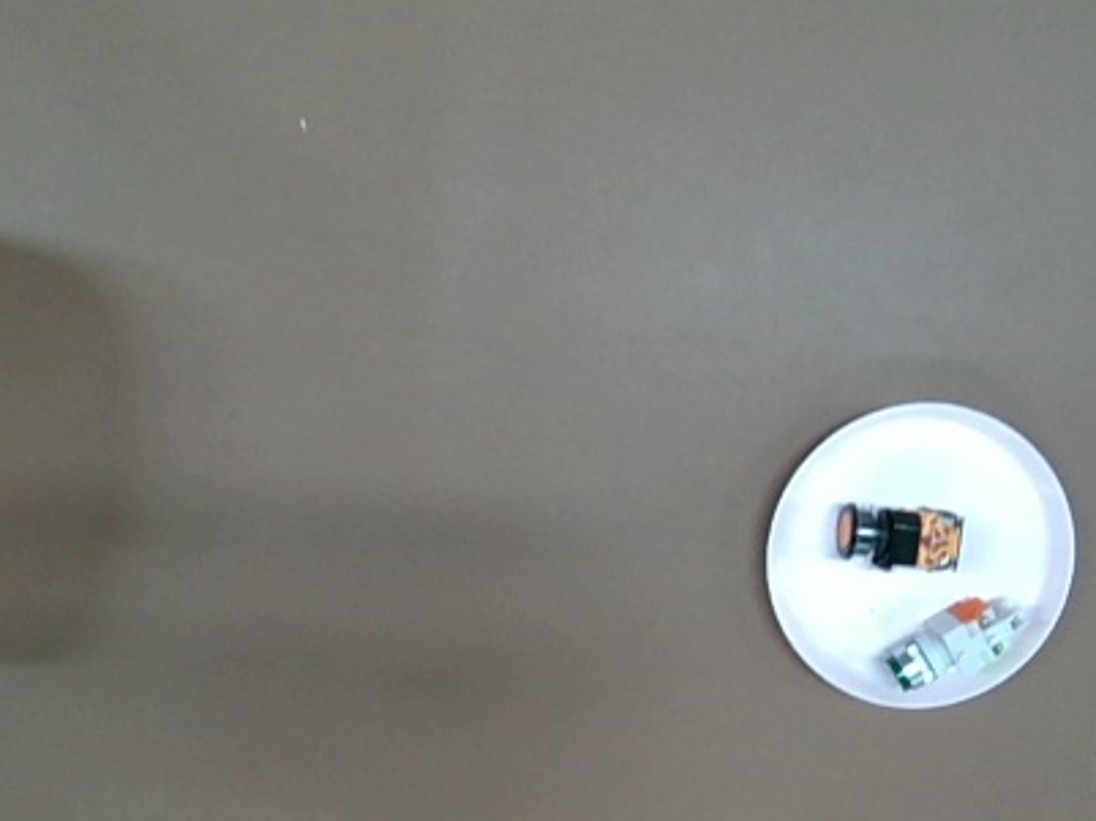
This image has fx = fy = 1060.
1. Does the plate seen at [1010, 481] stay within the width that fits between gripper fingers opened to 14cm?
no
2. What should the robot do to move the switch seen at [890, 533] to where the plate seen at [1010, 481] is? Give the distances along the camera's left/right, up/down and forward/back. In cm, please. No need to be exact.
right by 8cm, up by 3cm and forward by 1cm
